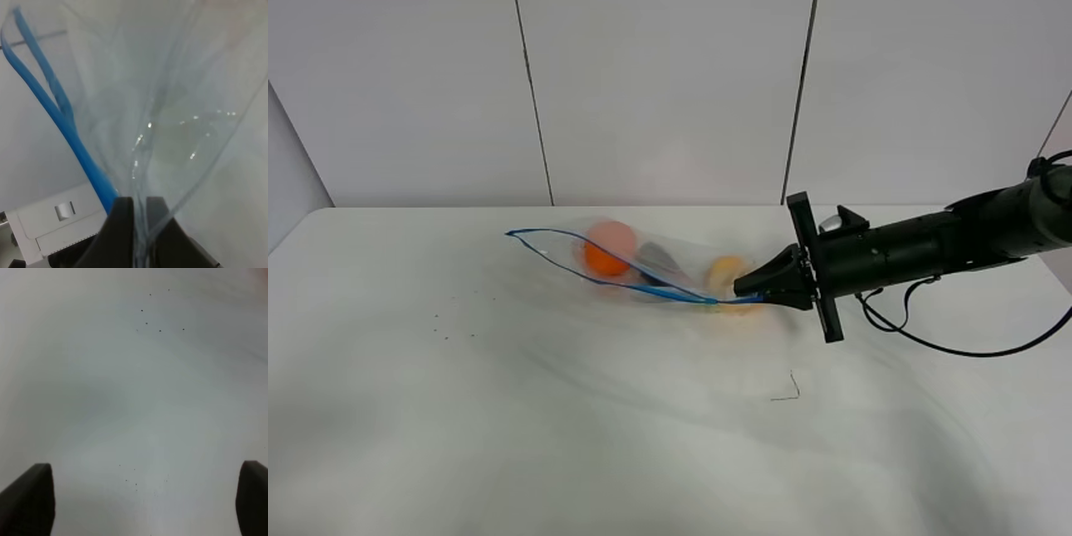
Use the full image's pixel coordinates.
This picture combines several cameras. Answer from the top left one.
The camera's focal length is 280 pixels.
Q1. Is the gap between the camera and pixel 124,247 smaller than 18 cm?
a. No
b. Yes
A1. b

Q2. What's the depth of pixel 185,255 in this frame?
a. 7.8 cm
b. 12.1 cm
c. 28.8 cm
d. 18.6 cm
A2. a

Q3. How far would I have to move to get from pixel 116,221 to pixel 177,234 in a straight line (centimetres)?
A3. 2.0 cm

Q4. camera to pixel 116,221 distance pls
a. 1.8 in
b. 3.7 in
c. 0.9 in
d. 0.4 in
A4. b

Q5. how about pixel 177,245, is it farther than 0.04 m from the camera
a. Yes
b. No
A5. a

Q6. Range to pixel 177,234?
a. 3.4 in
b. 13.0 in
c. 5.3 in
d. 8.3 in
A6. a

